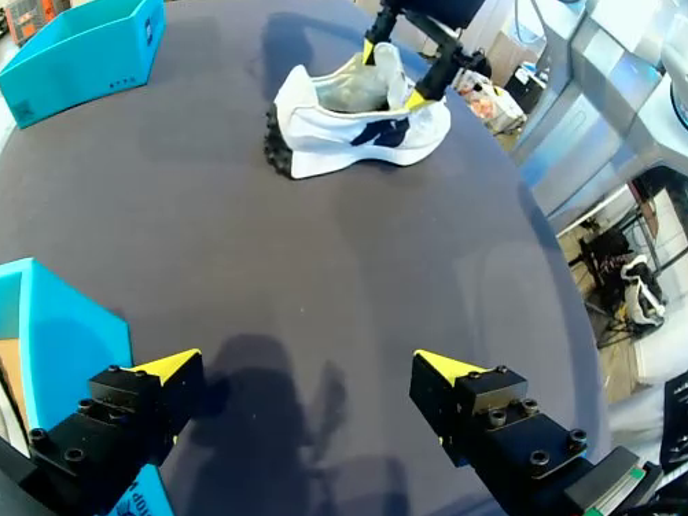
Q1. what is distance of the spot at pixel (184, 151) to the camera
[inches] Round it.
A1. 12

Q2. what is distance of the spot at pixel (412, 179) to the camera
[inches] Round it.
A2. 15

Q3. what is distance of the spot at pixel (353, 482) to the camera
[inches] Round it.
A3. 8

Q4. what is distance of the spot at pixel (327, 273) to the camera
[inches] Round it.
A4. 11

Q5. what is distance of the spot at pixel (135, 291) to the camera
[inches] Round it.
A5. 9

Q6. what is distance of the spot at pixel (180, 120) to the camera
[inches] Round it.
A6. 13

